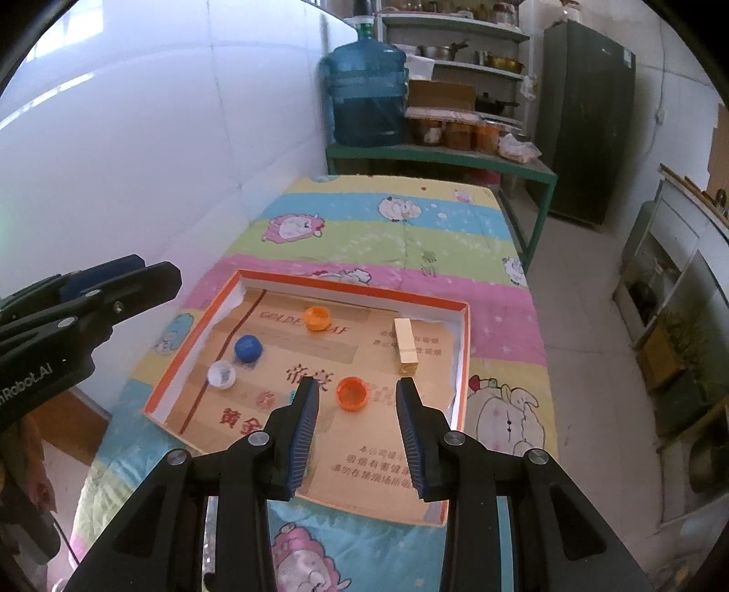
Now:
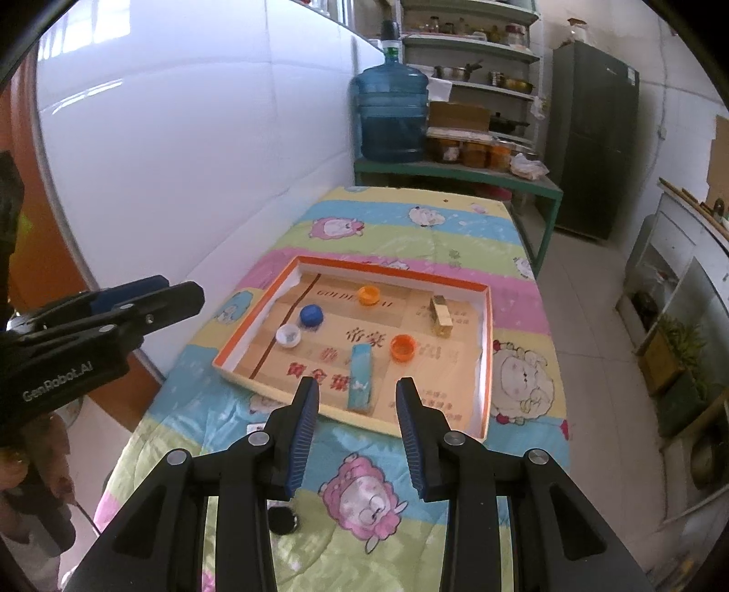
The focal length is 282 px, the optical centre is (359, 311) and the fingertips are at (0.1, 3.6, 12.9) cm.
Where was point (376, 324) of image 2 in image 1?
[322, 360]
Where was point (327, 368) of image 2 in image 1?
[263, 417]
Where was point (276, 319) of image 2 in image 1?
[212, 352]
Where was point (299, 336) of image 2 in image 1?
[233, 376]
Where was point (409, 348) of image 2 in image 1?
[360, 393]
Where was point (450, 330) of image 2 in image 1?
[415, 367]
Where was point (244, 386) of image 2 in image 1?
[176, 437]
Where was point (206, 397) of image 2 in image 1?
[144, 443]
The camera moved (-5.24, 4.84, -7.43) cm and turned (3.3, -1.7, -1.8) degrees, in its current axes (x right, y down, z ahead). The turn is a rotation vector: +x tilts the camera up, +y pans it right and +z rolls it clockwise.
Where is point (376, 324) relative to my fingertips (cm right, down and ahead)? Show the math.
In image 1: (322, 360)
Lens distortion: small
Without the rotation = (322, 360) rotated by (-3.3, 1.7, 1.8) degrees = (328, 376)
Disparity in y = 376 - 324 = 52 px
Pixels from centre = 376 - 311 = 65 px
Depth = (focal length × move down - pixels from centre × move ahead) / disparity = (282 × 4.84 - 65 × (-7.43)) / 52 = (1364.88 - (-482.95)) / 52 = 1847.83 / 52 = 35.5 cm
Right of the camera = (x - centre x) × depth / focal length = (376 - 359) × 35.5 / 282 = 2.1 cm
Down from the camera = (y - centre y) × depth / focal length = (324 - 311) × 35.5 / 282 = 1.6 cm
From the fingertips = (right, down, depth) - fingertips = (2.1, 1.6, 35.5) - (0.1, 3.6, 12.9) = (2.0, -2.0, 22.6) cm
Would closing now pinch that exact spot? no
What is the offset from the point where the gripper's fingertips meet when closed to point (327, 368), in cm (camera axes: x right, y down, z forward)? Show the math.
In image 1: (263, 417)
Lens distortion: too large to triangulate
Depth ≈ 31.8 cm
Right of the camera = (x - centre x) × depth / focal length = (327 - 359) × 31.8 / 282 = -3.6 cm
Down from the camera = (y - centre y) × depth / focal length = (368 - 311) × 31.8 / 282 = 6.4 cm
From the fingertips = (right, down, depth) - fingertips = (-3.6, 6.4, 31.8) - (0.1, 3.6, 12.9) = (-3.7, 2.8, 18.9) cm
Would closing now pinch that exact spot? no
